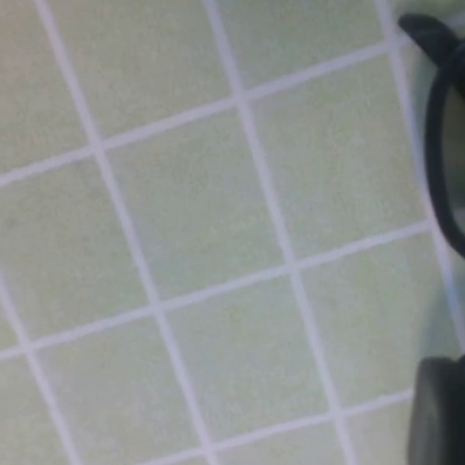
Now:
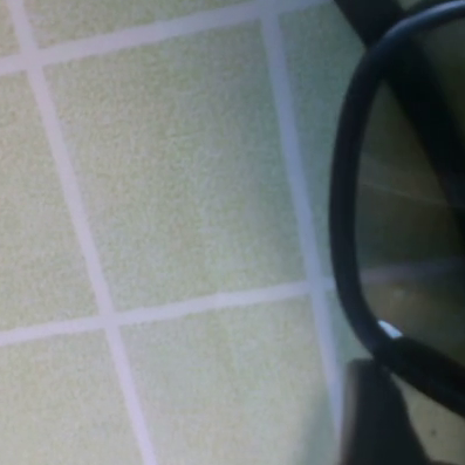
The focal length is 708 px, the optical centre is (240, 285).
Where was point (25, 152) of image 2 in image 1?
[233, 157]
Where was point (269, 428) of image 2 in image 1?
[407, 330]
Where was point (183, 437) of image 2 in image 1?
[346, 345]
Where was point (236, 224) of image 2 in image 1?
[377, 188]
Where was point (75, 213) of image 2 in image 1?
[268, 195]
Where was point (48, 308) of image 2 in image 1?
[249, 264]
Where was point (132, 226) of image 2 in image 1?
[307, 199]
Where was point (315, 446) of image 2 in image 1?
[439, 340]
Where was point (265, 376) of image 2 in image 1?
[401, 293]
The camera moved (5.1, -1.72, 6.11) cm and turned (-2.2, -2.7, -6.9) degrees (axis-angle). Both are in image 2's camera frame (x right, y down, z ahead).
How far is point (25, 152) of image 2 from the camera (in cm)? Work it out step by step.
Match in image 1: (233, 157)
Lens distortion: small
Without the rotation = (233, 157) rotated by (2.2, 2.7, 6.9) degrees = (284, 131)
Disparity in x = 284 − 25 = 259 px
Pixels from centre = 284 − 240 = 44 px
Depth = (focal length × move right − pixels from centre × move ahead) ÷ disparity = (708 × 5.1 − 44 × 6.11) ÷ 259 = (3610.8 − 268.84) ÷ 259 = 3341.96 ÷ 259 = 12.9 cm
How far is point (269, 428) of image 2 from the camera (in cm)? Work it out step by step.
Match in image 1: (407, 330)
Lens distortion: small
Without the rotation = (407, 330) rotated by (2.2, 2.7, 6.9) degrees = (437, 325)
Disparity in x = 437 − 269 = 168 px
Pixels from centre = 437 − 240 = 197 px
Depth = (focal length × move right − pixels from centre × move ahead) ÷ disparity = (708 × 5.1 − 197 × 6.11) ÷ 168 = (3610.8 − 1203.67) ÷ 168 = 2407.13 ÷ 168 = 14.3 cm
